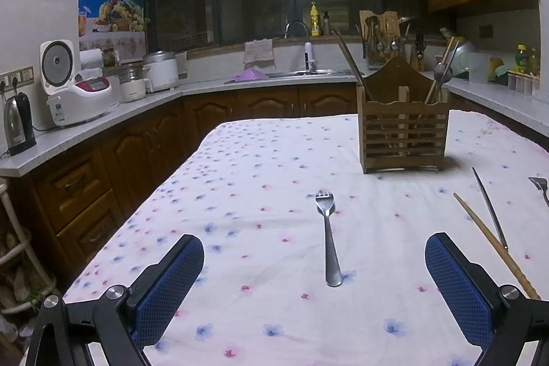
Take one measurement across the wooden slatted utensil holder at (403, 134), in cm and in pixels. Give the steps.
True span ≈ 13.4 cm
Edges: (402, 86), (406, 168)
Span in pixels = √((406 - 402)² + (168 - 86)²) = 82 px
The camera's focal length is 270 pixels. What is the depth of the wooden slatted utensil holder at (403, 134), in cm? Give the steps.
Depth = focal length × true span / span in pixels = 270 × 13.4 / 82 = 44.1 cm
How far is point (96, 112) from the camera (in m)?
0.90
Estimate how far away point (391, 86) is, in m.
0.44
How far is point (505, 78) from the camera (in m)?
1.12
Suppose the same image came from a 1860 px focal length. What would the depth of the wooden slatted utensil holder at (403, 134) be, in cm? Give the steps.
Depth = focal length × true span / span in pixels = 1860 × 13.4 / 82 = 304.0 cm
